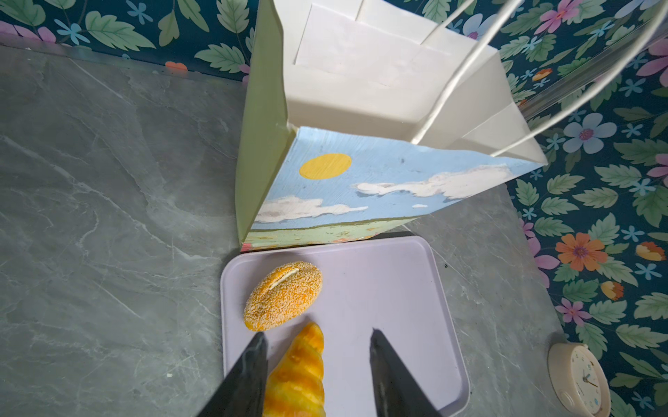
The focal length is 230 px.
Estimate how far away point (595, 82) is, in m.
0.546
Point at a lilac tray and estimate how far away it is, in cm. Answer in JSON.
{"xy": [381, 281], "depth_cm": 40.2}
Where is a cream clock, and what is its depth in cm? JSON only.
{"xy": [576, 372], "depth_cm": 47.5}
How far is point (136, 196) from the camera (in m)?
0.303
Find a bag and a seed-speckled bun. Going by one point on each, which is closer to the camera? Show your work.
Bag: at (353, 65), depth ~ 20.1 cm
Seed-speckled bun: at (286, 293), depth ~ 28.5 cm
Depths: 20.1 < 28.5
Closer: bag
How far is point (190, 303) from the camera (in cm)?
29.0
